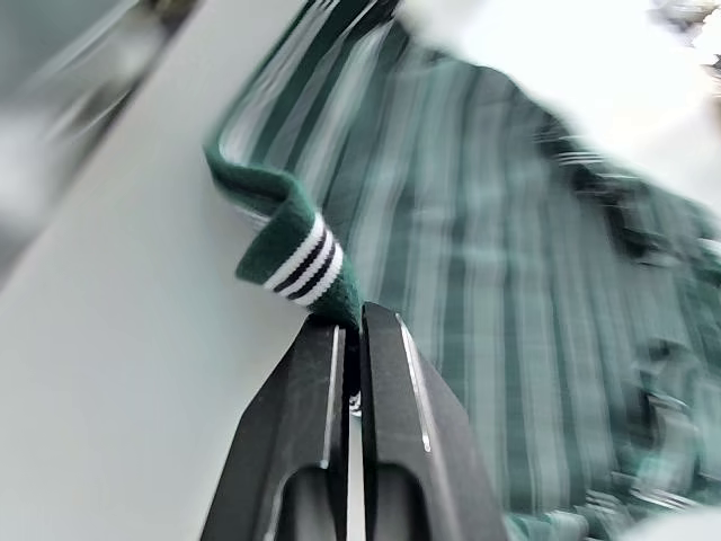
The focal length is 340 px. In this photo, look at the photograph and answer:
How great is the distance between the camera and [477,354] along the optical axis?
7.00 inches

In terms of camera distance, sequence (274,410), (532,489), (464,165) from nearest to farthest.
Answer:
(274,410) → (532,489) → (464,165)

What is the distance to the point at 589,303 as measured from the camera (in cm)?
22.9

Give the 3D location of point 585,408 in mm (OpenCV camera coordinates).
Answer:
(130, 70, 198)

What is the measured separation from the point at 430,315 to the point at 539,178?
16.1 centimetres

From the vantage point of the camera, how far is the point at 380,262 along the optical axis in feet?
0.567

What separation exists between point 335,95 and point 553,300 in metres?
0.181

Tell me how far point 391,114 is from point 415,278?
0.109m

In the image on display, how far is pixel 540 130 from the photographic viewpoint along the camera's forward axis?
27.6 cm

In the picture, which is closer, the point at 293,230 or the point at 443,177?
the point at 293,230

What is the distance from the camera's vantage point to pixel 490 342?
185 millimetres

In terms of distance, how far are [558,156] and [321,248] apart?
281 millimetres

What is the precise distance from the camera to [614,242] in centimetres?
26.3

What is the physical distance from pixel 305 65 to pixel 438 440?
0.206 meters

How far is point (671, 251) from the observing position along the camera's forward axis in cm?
28.2

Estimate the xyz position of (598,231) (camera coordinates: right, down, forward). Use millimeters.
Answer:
(181, -43, 261)

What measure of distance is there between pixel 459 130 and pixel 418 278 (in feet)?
0.413

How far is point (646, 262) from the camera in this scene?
0.896 feet

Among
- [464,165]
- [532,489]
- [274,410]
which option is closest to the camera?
[274,410]

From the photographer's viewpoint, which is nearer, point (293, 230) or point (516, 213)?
point (293, 230)

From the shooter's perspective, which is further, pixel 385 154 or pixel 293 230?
pixel 385 154

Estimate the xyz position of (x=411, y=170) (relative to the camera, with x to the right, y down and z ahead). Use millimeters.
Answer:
(30, -70, 204)

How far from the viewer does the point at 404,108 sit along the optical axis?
221 millimetres
